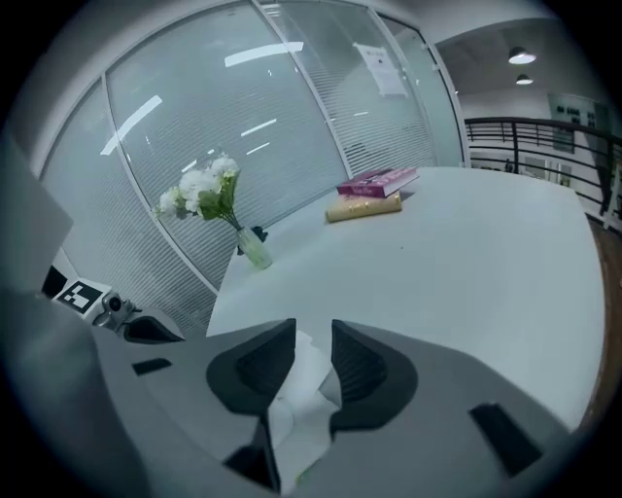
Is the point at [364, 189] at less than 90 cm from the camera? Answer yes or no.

Yes

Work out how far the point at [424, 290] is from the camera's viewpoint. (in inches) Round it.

6 in

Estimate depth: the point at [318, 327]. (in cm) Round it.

19 cm

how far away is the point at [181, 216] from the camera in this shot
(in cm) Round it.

28 cm

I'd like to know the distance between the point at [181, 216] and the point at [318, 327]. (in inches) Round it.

15 in

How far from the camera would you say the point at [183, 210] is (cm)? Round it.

25 cm

